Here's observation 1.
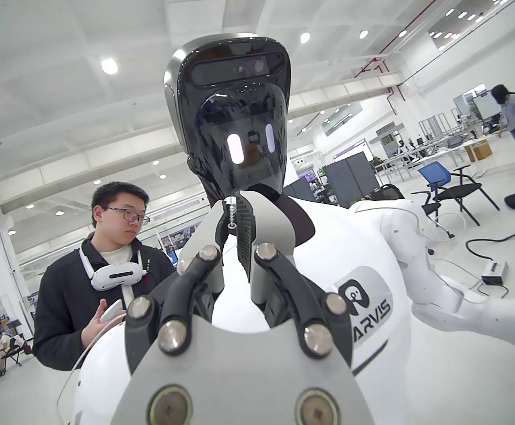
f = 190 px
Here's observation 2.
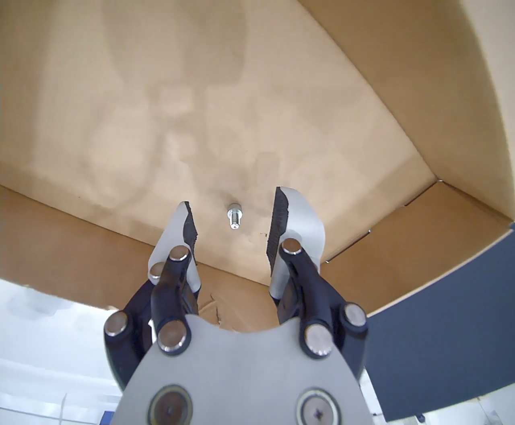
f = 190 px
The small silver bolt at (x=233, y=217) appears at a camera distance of 0.15m.
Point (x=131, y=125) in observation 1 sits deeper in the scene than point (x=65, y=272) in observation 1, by 3.55m.
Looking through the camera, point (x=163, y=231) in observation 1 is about 5.85m away.
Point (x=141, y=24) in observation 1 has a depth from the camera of 2.60m.
